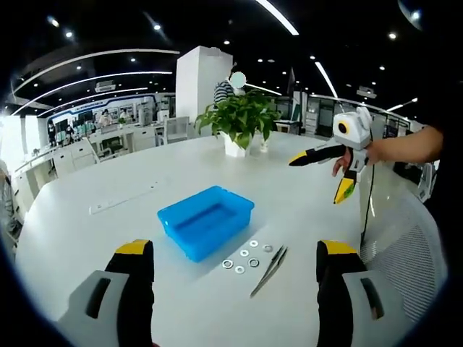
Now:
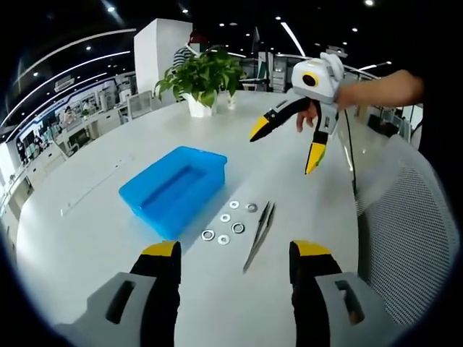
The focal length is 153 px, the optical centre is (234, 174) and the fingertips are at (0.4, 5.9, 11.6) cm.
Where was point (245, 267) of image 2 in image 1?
[252, 294]
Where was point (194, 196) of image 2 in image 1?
[222, 231]
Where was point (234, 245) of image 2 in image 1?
[248, 275]
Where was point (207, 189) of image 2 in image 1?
[233, 227]
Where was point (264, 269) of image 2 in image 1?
[269, 297]
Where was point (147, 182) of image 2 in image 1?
[182, 211]
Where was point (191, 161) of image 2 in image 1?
[222, 200]
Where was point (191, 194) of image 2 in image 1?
[219, 228]
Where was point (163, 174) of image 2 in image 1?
[197, 207]
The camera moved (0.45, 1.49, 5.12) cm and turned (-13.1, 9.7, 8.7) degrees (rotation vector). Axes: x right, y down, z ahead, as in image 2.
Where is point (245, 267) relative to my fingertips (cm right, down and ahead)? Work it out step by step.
In image 1: (252, 294)
Lens distortion: too large to triangulate
Estimated depth ≈ 16.2 cm
Right of the camera ≈ 1.3 cm
Down from the camera ≈ 11.4 cm
Offset = (right, down, depth) − fingertips = (1.3, 11.4, 16.2) − (0.4, 5.9, 11.6) = (0.9, 5.5, 4.6) cm
If I closed now, would that point be between the fingertips? no
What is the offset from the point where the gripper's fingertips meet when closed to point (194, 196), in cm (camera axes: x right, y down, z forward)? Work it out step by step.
In image 1: (222, 231)
Lens distortion: small
With the camera's turn undone = (222, 231) rotated by (13.1, -9.7, -8.7) degrees = (203, 198)
Disparity in x = 203 − 194 = 9 px, too small to triangulate
Estimated depth ≈ 21.3 cm
Right of the camera ≈ -5.7 cm
Down from the camera ≈ 3.2 cm
Offset = (right, down, depth) − fingertips = (-5.7, 3.2, 21.3) − (0.4, 5.9, 11.6) = (-6.1, -2.7, 9.7) cm
If I closed now, would that point be between the fingertips? no
